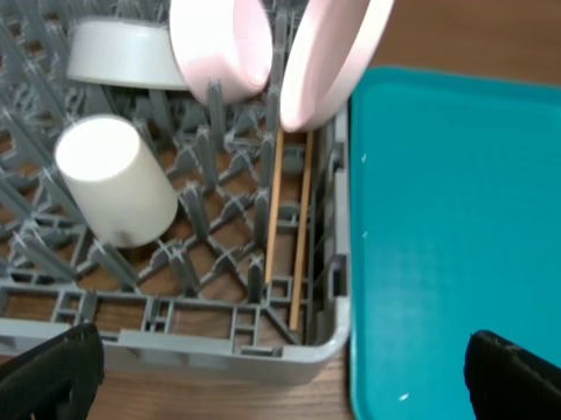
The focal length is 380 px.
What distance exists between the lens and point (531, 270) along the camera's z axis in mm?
364

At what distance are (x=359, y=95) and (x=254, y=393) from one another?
1.117 feet

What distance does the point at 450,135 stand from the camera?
437 mm

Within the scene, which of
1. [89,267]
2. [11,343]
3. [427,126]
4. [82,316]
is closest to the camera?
[11,343]

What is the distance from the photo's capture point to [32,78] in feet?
1.086

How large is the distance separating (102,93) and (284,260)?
0.221 meters

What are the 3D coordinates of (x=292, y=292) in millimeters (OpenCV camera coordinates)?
(10, 70, 322)

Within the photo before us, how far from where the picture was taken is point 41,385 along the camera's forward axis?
73 mm

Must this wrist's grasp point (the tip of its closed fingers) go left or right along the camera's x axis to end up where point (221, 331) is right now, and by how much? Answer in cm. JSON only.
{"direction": "left", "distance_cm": 4.9}

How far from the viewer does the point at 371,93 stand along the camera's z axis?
458mm

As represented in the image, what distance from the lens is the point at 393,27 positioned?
52.1 cm

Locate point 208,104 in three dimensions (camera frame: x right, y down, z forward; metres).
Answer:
(-0.065, -0.096, 0.344)

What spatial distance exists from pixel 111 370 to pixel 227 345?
0.138 metres

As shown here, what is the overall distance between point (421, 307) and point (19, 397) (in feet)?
1.078

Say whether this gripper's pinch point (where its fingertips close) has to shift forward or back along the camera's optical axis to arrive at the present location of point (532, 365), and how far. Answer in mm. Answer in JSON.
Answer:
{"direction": "back", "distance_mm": 23}

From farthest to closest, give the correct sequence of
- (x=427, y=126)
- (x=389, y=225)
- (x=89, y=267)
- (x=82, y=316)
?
1. (x=427, y=126)
2. (x=389, y=225)
3. (x=89, y=267)
4. (x=82, y=316)

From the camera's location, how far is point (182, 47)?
31.9cm

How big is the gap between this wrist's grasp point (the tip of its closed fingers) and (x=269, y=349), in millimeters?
141

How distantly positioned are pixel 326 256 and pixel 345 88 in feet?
0.405

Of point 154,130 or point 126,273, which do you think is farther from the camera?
point 154,130

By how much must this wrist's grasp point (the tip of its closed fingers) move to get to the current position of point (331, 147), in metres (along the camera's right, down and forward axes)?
(0.040, -0.084, 0.210)

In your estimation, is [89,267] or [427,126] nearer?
[89,267]

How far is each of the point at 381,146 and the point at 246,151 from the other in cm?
15.7

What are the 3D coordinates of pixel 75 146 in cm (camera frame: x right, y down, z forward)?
(-13.9, -4.3, 25.8)

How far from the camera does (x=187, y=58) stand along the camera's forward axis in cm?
32.3

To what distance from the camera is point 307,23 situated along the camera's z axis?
0.383 metres

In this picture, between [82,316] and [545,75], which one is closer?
[82,316]
